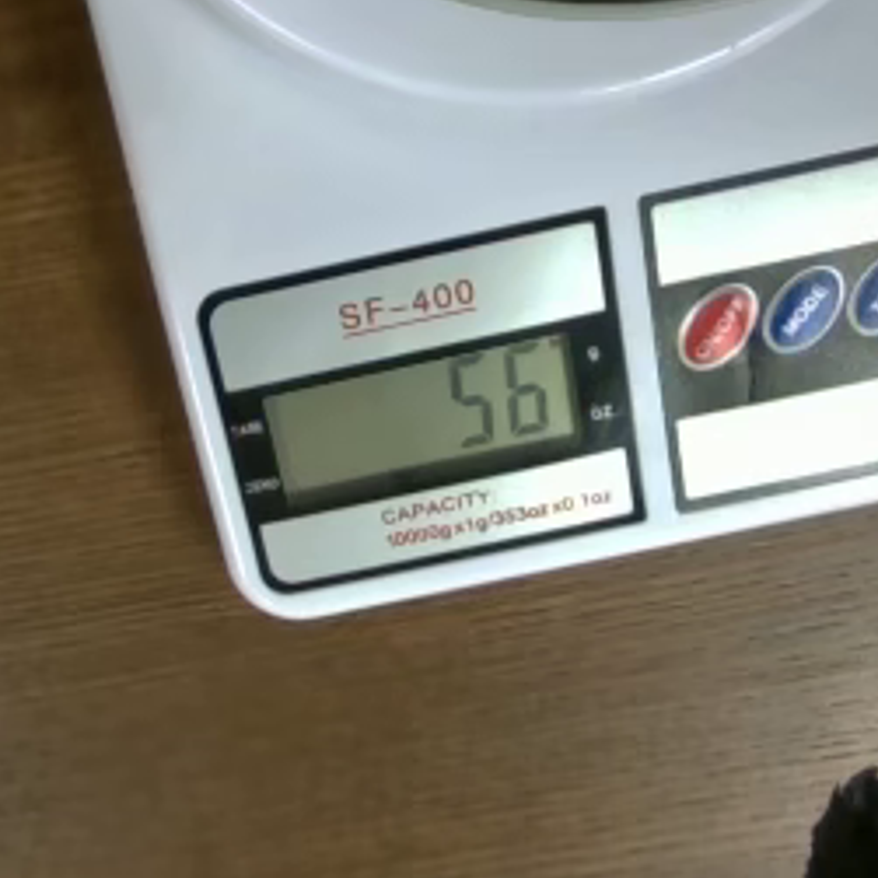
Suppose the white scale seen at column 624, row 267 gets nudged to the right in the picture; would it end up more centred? No.
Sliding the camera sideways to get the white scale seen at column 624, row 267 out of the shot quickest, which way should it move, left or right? Left.
